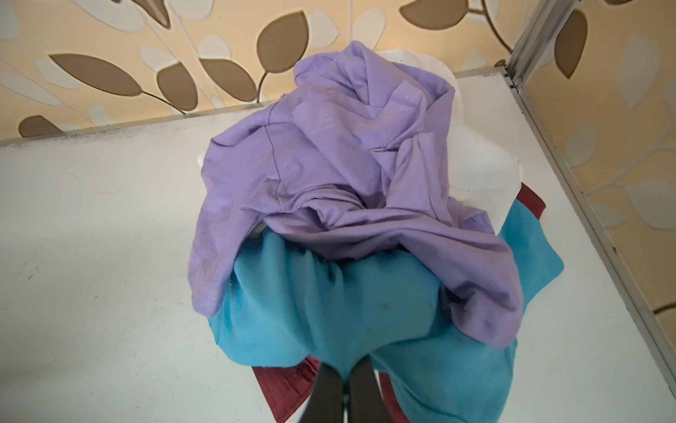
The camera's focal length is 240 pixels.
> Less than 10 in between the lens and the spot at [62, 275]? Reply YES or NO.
NO
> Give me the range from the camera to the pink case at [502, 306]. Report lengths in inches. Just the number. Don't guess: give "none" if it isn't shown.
none
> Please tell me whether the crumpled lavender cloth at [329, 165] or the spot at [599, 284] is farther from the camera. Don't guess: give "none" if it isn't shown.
spot at [599, 284]
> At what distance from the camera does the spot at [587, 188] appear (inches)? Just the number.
14.2
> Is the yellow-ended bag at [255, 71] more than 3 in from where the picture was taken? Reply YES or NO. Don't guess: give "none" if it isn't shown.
none
